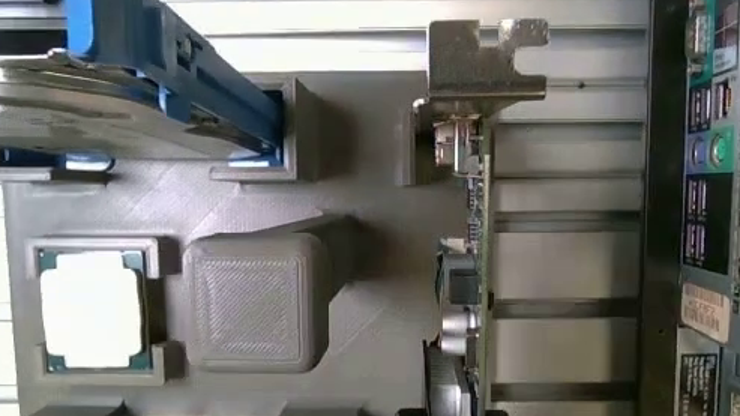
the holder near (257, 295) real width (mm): 29
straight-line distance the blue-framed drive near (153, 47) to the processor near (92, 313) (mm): 177
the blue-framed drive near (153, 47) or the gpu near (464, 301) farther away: gpu
